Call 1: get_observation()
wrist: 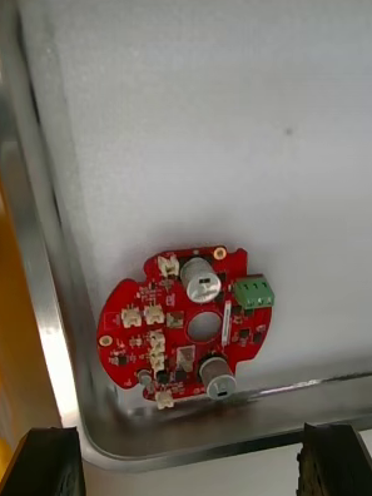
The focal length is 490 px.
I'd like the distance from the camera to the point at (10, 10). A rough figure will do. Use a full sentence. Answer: The point at (10, 10) appears at a camera distance of 7 inches.
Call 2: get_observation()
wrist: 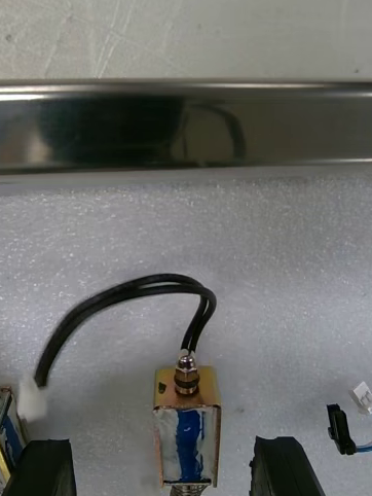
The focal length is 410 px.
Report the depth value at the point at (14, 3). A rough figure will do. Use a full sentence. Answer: From the lens, the point at (14, 3) is about 3 inches away.
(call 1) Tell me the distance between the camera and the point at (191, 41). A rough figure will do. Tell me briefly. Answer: The point at (191, 41) sits 8 inches from the camera.
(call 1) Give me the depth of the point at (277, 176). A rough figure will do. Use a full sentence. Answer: The camera sees the point at (277, 176) at a depth of 9 inches.
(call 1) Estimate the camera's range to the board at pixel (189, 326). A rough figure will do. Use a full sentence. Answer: Looking through the camera, the board at pixel (189, 326) is about 10 inches away.
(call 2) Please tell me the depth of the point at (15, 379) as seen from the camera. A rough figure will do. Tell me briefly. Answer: The camera depth at the point at (15, 379) is 4 inches.
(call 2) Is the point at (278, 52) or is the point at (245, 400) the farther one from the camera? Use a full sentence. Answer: Out of the point at (278, 52) and the point at (245, 400), the one further from the camera is the point at (245, 400).
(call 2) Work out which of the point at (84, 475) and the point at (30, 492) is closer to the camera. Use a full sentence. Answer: Of the point at (84, 475) and the point at (30, 492), the shallower in depth is the point at (30, 492).
